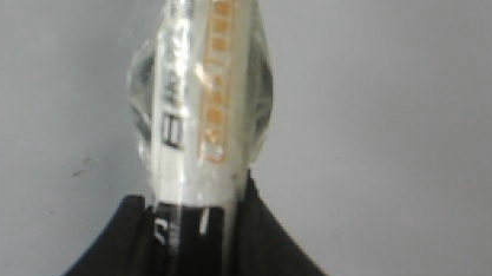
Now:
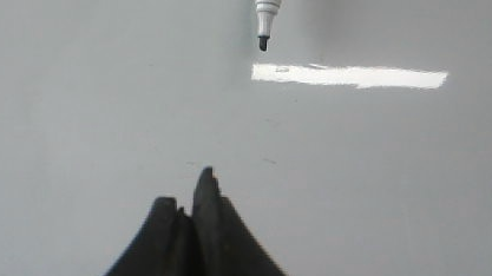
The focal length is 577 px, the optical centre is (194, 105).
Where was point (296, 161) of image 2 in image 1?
out of view
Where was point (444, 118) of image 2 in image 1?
out of view
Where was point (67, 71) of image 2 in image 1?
out of view
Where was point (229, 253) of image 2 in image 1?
on the gripper
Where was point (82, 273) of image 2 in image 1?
out of view
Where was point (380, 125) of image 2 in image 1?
out of view
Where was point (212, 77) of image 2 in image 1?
out of view
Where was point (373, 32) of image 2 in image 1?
out of view
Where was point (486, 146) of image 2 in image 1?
out of view
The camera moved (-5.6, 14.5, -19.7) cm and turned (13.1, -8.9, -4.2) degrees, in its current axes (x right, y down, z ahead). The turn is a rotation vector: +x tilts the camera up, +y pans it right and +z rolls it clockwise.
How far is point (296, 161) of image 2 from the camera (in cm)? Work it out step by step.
Same point in image 1: out of view, so can't triangulate
Depth by eye ≈ 34.2 cm
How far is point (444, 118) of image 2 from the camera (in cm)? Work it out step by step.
Same point in image 1: out of view, so can't triangulate
Depth by eye ≈ 34.0 cm
